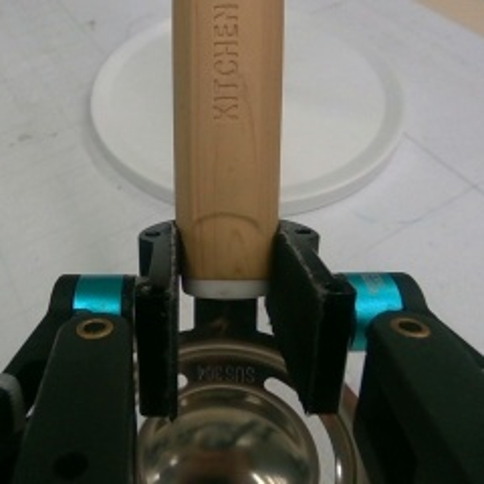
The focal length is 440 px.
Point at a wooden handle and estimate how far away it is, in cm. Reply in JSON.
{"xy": [228, 31], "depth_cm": 9.1}
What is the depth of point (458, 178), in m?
0.252
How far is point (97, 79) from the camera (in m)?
0.304
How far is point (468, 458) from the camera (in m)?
0.045
